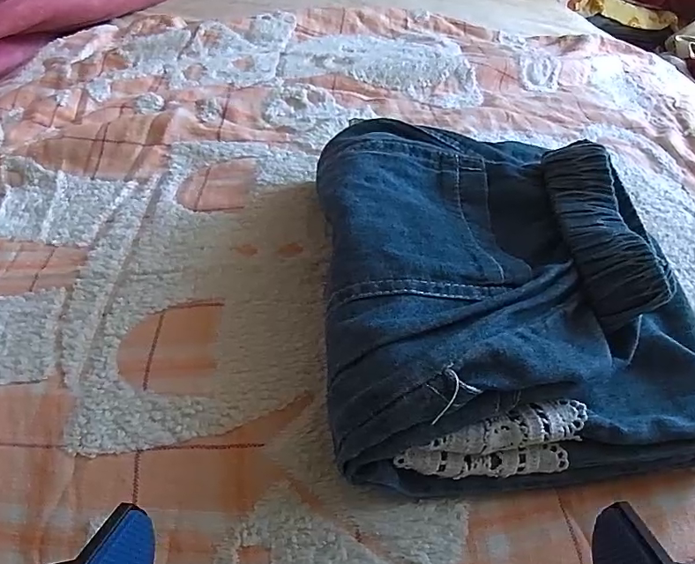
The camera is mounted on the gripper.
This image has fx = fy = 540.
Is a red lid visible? No.
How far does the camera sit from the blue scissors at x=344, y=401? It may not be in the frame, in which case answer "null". null
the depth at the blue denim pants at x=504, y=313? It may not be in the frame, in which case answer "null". 17.9 centimeters.
